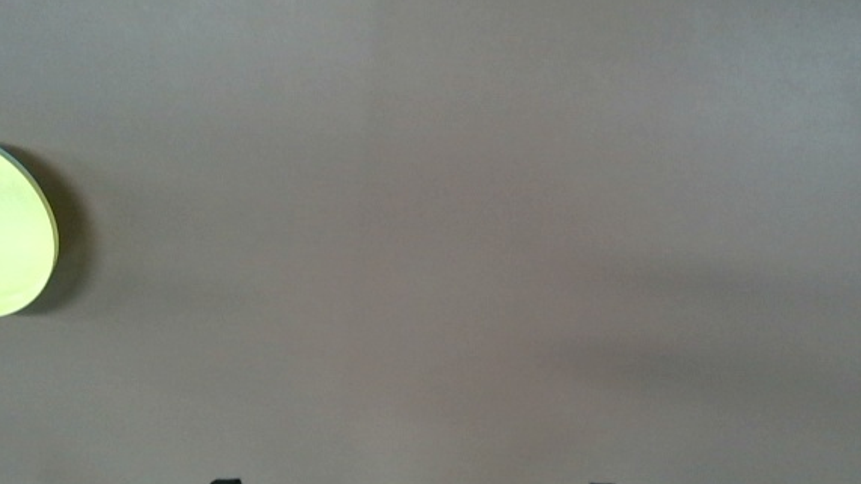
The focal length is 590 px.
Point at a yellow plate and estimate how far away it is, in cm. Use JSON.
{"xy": [2, 246], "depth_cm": 60.3}
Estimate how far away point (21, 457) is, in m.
0.691
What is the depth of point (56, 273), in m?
0.621
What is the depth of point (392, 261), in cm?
61.0
